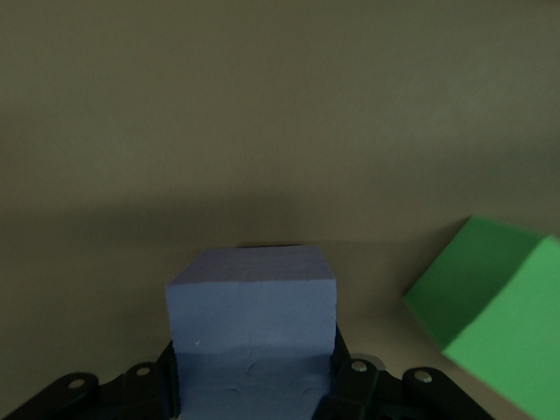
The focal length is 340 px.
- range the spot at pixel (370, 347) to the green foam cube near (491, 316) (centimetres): 8
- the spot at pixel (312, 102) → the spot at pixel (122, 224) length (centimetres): 13
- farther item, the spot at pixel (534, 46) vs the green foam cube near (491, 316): spot at pixel (534, 46)
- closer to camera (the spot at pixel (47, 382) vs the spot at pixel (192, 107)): spot at pixel (192, 107)
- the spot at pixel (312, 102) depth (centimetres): 19
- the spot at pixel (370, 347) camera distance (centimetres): 20
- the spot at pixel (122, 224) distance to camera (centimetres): 20
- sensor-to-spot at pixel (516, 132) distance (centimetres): 18
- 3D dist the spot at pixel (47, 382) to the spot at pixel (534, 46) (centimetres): 35
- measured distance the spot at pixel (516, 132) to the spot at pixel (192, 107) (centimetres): 18
